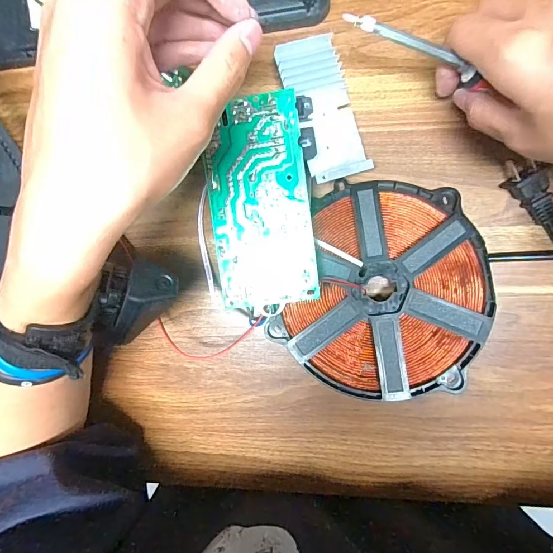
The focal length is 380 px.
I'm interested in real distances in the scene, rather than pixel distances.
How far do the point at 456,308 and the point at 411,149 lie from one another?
4.91 inches

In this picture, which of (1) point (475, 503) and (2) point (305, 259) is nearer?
(2) point (305, 259)

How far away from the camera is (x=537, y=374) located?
0.293 metres

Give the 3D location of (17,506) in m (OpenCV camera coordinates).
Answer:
(-0.153, 0.136, 0.225)

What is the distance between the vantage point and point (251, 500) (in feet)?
1.068

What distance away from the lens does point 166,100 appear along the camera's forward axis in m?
0.165

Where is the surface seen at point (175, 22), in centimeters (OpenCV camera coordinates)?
(-5.5, -13.7, 20.5)

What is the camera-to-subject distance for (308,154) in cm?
27.0

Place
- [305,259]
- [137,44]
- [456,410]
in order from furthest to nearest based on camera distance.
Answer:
[456,410] > [305,259] > [137,44]

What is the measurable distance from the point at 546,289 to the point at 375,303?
130 millimetres

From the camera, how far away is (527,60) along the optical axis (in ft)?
0.618

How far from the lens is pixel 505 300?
0.295m

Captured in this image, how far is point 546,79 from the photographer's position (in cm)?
18.5

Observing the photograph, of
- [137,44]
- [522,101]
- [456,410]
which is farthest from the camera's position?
[456,410]

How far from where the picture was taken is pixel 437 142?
0.290 metres

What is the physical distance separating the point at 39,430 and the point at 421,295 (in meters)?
0.280

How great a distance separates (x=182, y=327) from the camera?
33.3 centimetres

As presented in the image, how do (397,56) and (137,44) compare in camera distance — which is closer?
(137,44)

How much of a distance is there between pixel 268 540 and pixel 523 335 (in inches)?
9.30

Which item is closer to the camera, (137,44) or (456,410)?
(137,44)

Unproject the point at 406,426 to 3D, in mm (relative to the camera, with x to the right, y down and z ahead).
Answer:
(106, 123, 312)
